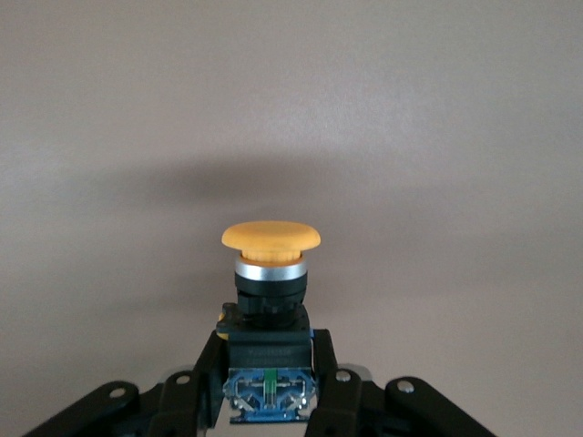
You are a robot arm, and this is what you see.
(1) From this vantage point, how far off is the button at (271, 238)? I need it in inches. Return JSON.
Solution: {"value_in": 5.5}
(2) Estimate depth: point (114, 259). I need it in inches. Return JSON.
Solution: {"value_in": 9.3}
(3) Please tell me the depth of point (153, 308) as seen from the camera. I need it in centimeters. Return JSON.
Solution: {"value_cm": 24.3}
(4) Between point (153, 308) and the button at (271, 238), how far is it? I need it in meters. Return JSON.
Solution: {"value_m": 0.146}
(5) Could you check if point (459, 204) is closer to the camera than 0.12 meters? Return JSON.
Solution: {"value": false}
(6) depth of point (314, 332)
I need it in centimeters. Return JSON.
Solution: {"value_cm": 15.5}
